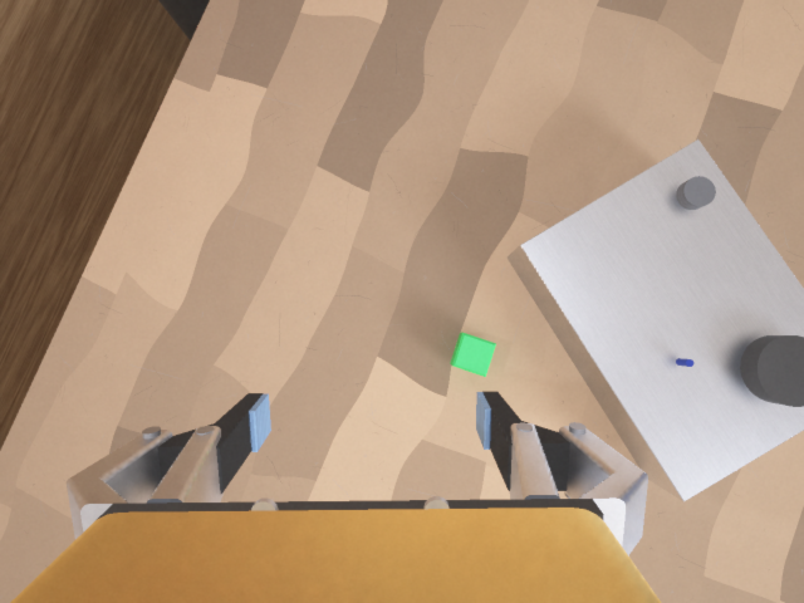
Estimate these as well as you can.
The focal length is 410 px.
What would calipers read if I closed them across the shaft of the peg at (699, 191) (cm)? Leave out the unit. 2
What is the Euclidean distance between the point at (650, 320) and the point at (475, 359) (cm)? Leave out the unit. 10
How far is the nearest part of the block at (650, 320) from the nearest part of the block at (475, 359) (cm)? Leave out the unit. 4
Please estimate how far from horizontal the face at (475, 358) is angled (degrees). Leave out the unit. 0
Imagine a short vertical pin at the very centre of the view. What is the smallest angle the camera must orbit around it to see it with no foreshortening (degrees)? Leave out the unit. 85
